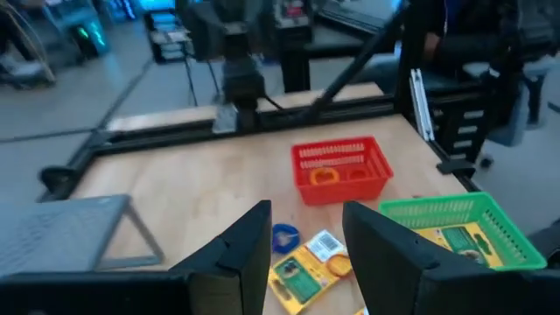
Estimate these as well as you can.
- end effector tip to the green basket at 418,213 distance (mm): 341
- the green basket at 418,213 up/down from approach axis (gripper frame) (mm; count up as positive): -149
